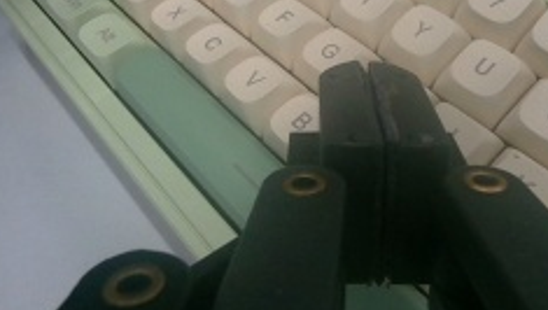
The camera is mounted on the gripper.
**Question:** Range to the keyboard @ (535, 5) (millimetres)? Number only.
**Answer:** 113

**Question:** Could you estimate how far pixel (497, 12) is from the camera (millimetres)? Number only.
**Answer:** 116

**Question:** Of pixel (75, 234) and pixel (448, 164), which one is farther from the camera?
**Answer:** pixel (75, 234)

